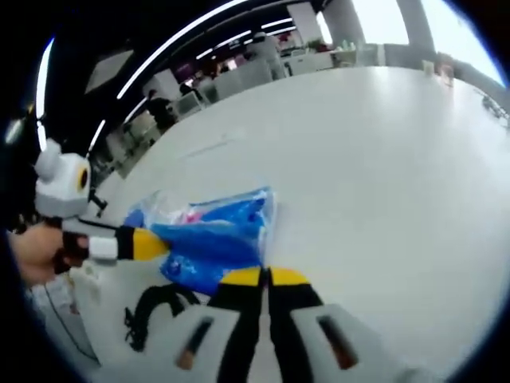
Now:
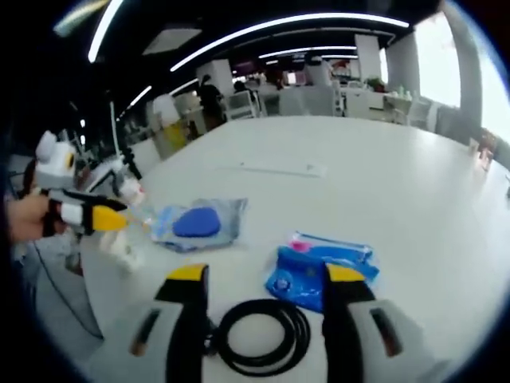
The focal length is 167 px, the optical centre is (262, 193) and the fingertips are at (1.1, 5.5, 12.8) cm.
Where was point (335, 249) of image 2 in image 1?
[224, 208]
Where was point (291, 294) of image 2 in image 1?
[182, 276]
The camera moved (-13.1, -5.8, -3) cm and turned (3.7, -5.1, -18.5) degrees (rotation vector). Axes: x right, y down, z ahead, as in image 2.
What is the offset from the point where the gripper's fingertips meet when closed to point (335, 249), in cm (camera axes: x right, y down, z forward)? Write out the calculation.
Match in image 1: (224, 208)
Lens distortion: too large to triangulate
Depth: about 21.3 cm
Right of the camera: about 10.4 cm
Down from the camera: about 8.0 cm
Offset = (right, down, depth) - fingertips = (10.4, 8.0, 21.3) - (1.1, 5.5, 12.8) = (9.3, 2.5, 8.5) cm
Would closing now pinch that exact spot? no
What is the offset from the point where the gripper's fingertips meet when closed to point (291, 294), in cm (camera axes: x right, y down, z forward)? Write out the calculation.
Match in image 1: (182, 276)
Lens distortion: too large to triangulate
Depth: about 17.7 cm
Right of the camera: about 3.6 cm
Down from the camera: about 12.4 cm
Offset = (right, down, depth) - fingertips = (3.6, 12.4, 17.7) - (1.1, 5.5, 12.8) = (2.5, 6.9, 4.9) cm
Would closing now pinch that exact spot? no
